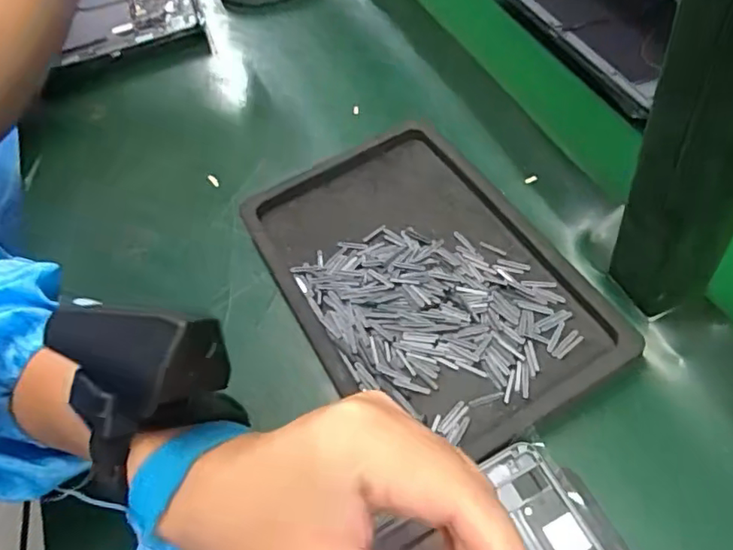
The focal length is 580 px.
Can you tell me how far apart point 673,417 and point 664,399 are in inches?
0.42

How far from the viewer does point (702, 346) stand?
301 millimetres

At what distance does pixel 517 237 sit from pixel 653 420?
0.138 m

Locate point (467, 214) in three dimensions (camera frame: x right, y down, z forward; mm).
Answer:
(70, -41, 385)

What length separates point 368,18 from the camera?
56.9 centimetres

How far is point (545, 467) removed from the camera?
0.256 metres

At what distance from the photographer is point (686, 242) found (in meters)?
0.270

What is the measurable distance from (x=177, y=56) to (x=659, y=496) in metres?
0.558

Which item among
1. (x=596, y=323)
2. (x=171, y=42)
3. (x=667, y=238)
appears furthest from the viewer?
(x=171, y=42)

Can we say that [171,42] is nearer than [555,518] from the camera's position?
No

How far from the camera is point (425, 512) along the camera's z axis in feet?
0.529

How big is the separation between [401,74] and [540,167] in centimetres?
18.4

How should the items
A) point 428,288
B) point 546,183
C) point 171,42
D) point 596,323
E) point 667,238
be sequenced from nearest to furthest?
point 667,238 < point 596,323 < point 428,288 < point 546,183 < point 171,42

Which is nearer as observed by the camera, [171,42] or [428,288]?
[428,288]

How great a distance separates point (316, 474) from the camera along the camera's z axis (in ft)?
0.569

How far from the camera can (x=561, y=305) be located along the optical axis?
0.329m

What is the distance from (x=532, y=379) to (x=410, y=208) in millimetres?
155

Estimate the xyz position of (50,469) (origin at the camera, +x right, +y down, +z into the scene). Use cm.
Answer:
(-14.7, 9.3, 29.3)

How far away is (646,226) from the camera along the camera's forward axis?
0.280 m

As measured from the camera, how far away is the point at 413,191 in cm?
41.4

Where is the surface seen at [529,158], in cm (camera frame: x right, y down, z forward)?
(12.0, -8.5, 41.1)

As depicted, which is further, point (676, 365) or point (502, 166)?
point (502, 166)

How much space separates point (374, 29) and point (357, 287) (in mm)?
301
